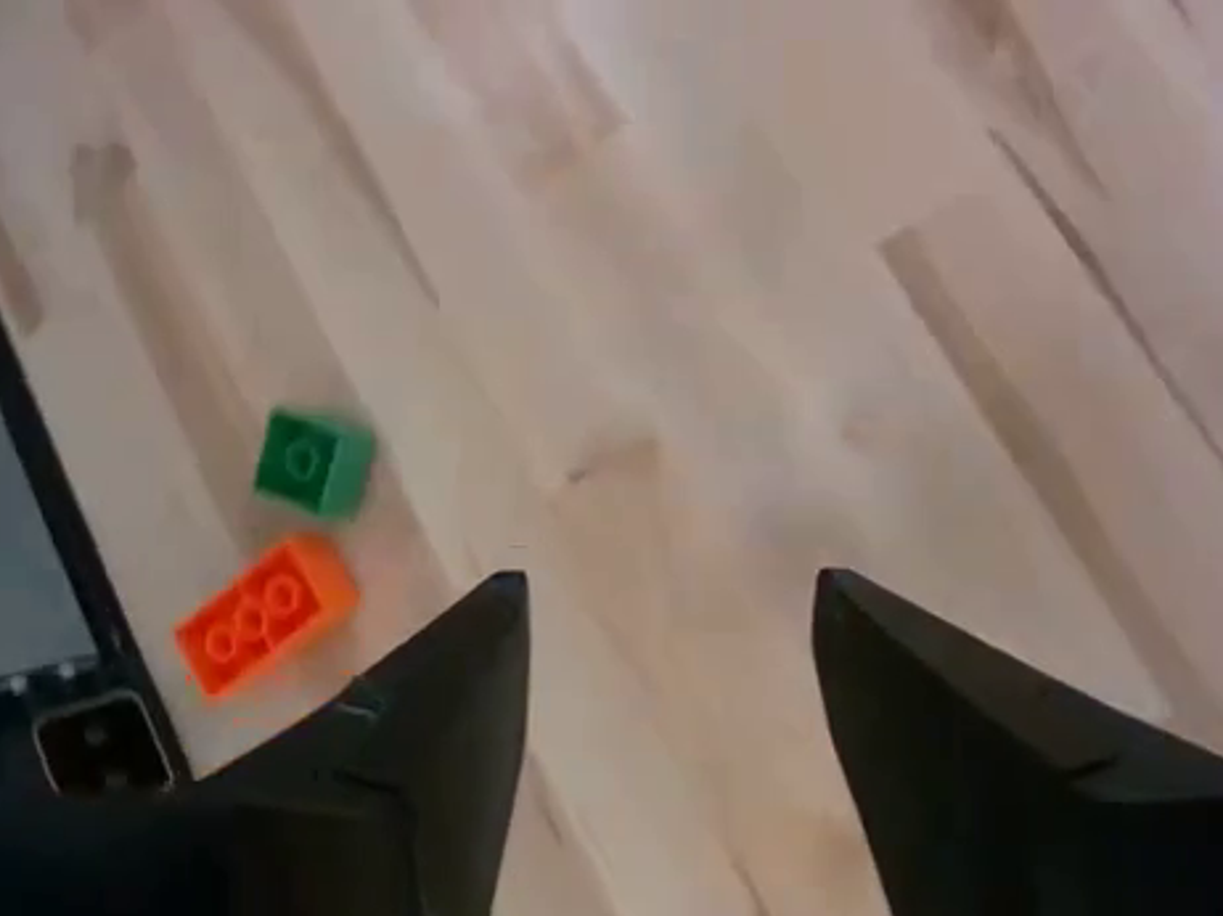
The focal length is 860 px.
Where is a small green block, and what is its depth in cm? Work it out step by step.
Pixel: (316, 448)
Opposite edges: (264, 451), (366, 477)
Apparent size = √((366 - 264)² + (477 - 451)²) = 105 px
True size ≈ 3.7 cm
Depth = focal length × true size / apparent size = 860 × 3.7 / 105 = 30.3 cm
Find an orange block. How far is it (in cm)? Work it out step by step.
Pixel: (292, 596)
Opposite edges: (186, 659), (339, 564)
Apparent size = √((339 - 186)² + (659 - 564)²) = 180 px
True size ≈ 6.9 cm
Depth = focal length × true size / apparent size = 860 × 6.9 / 180 = 33.0 cm
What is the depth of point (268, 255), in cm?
33.4
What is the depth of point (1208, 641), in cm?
23.1
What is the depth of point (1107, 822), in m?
0.056
